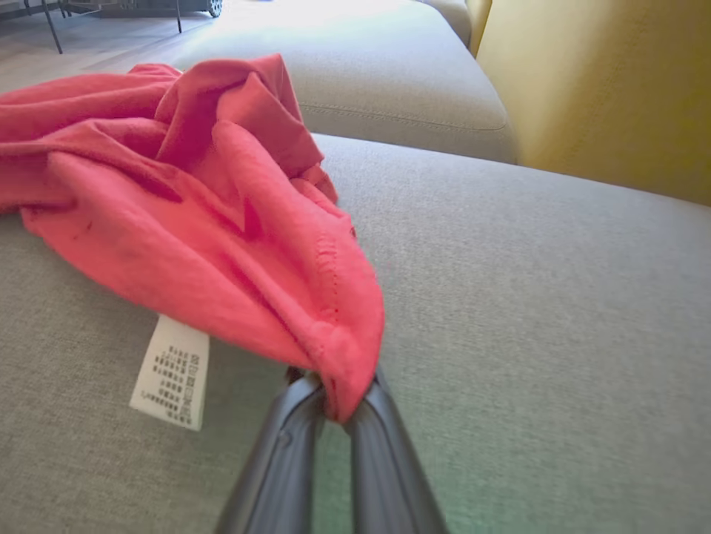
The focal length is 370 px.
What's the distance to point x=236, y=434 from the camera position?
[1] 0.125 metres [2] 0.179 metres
[1]
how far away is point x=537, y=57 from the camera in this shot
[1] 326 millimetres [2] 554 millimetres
[2]
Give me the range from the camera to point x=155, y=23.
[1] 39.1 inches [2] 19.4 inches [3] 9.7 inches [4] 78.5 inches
[4]
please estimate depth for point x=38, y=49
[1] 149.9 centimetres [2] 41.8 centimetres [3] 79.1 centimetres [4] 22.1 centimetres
[1]
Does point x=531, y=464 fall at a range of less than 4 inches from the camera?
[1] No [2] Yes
[1]
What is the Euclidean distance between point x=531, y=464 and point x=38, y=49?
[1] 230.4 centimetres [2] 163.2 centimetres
[1]
